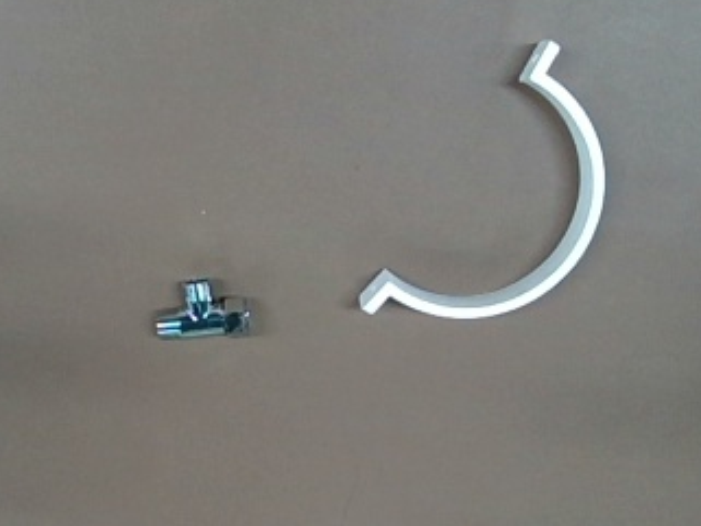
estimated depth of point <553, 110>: 53 cm
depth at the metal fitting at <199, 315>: 53 cm
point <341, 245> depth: 54 cm
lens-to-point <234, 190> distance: 53 cm
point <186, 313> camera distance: 53 cm
